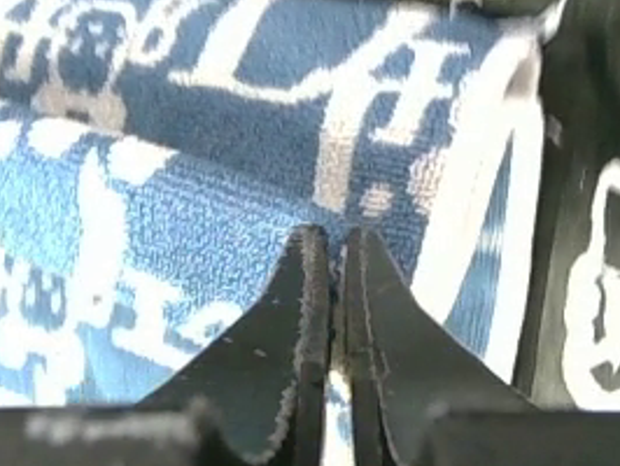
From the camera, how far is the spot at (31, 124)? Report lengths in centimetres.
About 18.9 cm.

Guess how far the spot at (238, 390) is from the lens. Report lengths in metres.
Close to 0.085 m.

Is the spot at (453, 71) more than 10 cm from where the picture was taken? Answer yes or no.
Yes.

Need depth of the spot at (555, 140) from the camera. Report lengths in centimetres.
About 20.1 cm from the camera.

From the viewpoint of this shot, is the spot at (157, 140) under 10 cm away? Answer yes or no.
No.

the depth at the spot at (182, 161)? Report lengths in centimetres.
The spot at (182, 161) sits about 16.9 cm away.

